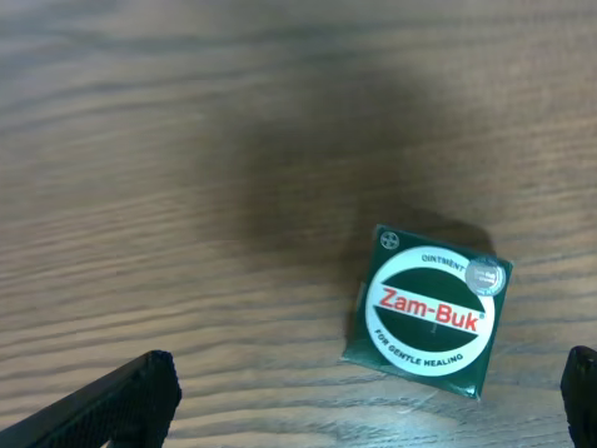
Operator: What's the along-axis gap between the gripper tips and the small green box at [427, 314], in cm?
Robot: Approx. 7.1 cm.
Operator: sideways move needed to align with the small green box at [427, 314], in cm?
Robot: Right 3.0 cm.
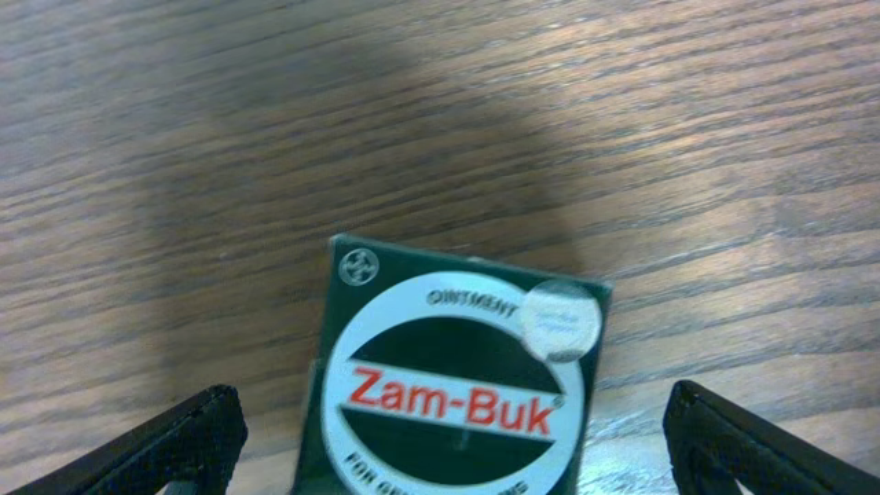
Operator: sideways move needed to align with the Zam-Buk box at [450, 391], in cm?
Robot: Right 0.2 cm.
